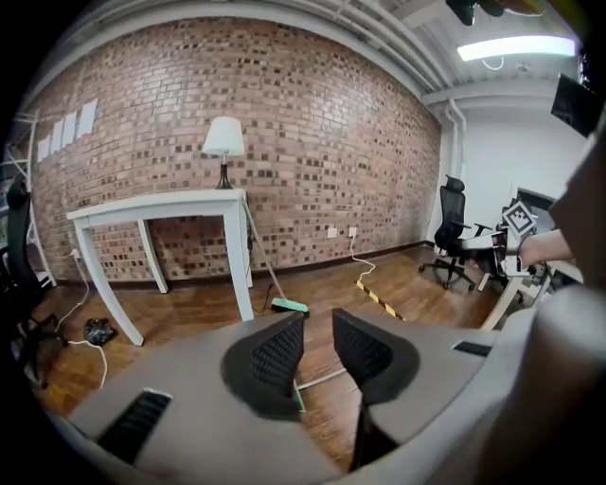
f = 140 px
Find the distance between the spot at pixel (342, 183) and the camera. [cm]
roughly 118.5 cm
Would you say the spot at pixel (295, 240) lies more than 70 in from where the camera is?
nope
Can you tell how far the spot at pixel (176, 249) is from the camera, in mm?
roughly 813 mm
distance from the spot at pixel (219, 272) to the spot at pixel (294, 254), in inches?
roughly 25.0 in
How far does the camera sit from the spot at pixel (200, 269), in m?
roughly 0.933 m
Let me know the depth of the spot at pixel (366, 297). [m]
roughly 1.026 m
